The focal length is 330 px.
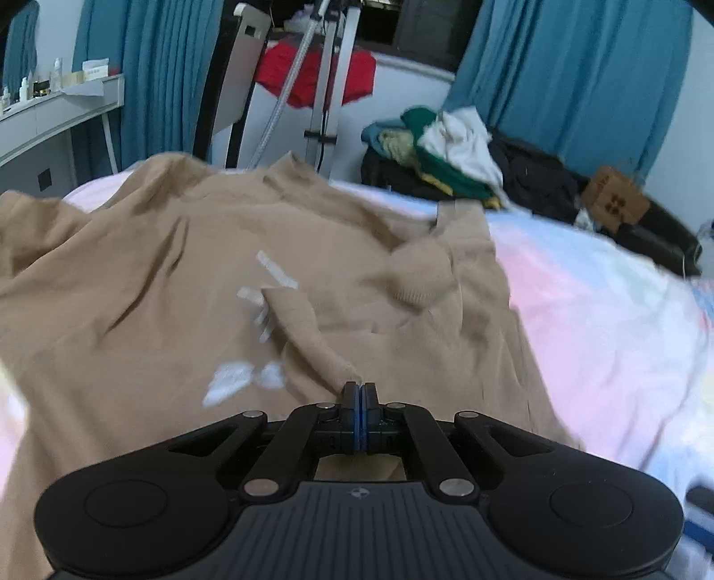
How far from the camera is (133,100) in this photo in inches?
44.18

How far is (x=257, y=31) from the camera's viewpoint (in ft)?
2.074

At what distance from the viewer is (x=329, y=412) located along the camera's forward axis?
0.102 meters

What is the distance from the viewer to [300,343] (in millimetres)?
171

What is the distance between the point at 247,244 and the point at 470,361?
0.592 feet

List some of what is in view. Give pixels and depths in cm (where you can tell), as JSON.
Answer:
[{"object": "white desk", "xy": [53, 121]}, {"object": "pastel bedsheet", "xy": [592, 312], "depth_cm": 31.3}, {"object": "cardboard box", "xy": [615, 202], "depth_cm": 115.7}, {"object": "tan sweatshirt", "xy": [147, 285], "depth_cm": 19.5}, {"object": "metal stand", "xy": [324, 90]}]

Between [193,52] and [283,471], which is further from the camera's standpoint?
[193,52]

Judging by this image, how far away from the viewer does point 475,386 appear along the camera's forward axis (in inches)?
6.79

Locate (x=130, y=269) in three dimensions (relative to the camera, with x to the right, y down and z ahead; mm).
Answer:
(-158, -25, 188)

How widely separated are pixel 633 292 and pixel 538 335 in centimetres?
29.2

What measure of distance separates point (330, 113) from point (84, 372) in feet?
2.830

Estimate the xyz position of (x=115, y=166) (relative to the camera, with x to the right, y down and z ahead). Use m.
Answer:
(-1.247, -0.708, 1.236)

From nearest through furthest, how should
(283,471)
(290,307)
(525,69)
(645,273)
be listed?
(283,471) < (290,307) < (645,273) < (525,69)

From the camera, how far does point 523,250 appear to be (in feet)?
1.168

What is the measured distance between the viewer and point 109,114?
3.585 ft

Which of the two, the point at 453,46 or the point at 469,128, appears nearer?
the point at 469,128

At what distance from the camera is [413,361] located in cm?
18.1

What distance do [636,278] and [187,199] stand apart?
2.101ft
